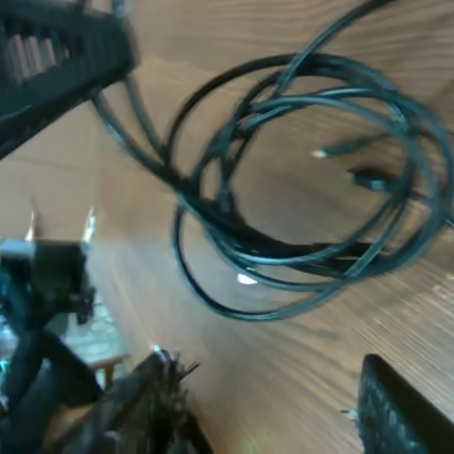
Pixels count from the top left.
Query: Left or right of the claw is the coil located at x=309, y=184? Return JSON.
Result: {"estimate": "right"}
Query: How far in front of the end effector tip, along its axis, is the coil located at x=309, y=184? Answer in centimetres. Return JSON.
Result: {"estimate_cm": 25.3}
